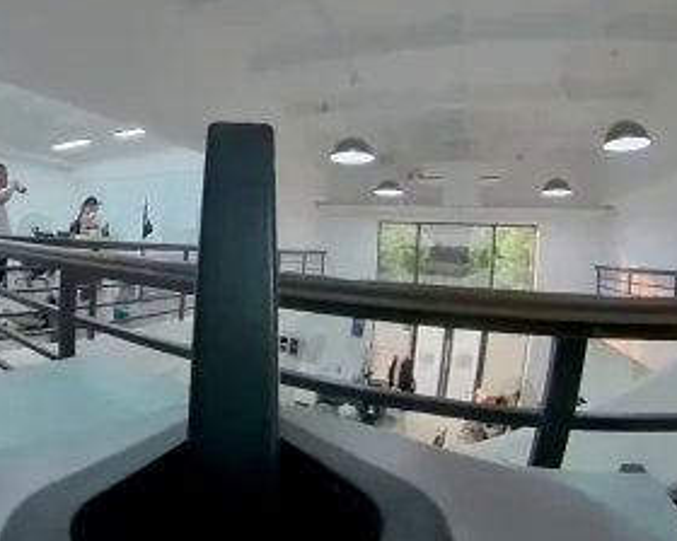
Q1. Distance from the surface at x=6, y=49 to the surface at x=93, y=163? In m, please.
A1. 3.99 meters.

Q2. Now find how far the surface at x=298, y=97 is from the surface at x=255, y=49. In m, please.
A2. 1.09 meters.

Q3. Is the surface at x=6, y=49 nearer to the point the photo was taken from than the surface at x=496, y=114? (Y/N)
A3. Y.

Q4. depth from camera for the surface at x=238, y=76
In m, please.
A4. 4.13 meters.

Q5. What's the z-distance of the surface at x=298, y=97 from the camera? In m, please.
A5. 4.85 meters.

